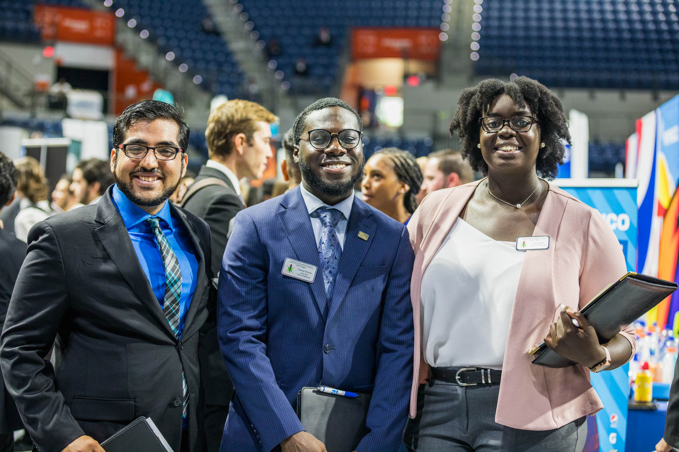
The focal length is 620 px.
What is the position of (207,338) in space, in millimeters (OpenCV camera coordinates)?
(-445, 379, 2074)

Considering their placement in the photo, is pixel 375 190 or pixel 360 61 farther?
pixel 360 61

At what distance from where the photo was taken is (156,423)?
1822 millimetres

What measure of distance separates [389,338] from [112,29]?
1651 centimetres

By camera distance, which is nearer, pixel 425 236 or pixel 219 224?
pixel 425 236

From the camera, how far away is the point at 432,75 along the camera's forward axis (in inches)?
642

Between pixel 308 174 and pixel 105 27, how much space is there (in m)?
16.2

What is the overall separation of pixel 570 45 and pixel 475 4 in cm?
291

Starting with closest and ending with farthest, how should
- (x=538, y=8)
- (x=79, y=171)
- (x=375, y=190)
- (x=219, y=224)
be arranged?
(x=219, y=224) → (x=375, y=190) → (x=79, y=171) → (x=538, y=8)

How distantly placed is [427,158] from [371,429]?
3.24m

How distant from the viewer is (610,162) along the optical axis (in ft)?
38.9

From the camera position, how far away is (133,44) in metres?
16.3

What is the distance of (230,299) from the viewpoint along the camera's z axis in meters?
1.87

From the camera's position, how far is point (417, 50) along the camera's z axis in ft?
51.7

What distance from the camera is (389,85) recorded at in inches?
701

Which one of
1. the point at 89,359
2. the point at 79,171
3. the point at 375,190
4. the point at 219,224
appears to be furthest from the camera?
the point at 79,171

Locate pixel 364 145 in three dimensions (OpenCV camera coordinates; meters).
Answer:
(0.51, -1.63, 12.52)

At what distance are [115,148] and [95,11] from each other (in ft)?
52.4

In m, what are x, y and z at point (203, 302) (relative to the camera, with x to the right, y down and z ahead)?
(-0.44, 0.25, 1.99)

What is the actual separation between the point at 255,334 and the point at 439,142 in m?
11.2

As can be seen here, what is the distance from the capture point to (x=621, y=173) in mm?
10250

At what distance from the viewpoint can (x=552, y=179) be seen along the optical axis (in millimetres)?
2242

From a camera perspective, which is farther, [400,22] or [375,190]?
[400,22]
